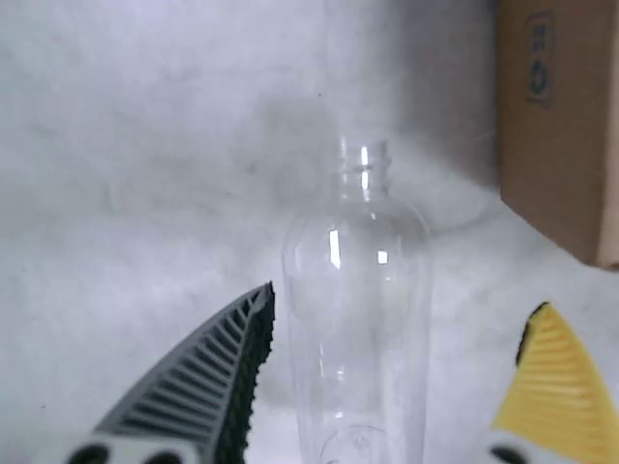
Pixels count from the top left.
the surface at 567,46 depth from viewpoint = 87mm
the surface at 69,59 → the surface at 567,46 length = 128mm
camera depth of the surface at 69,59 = 126mm
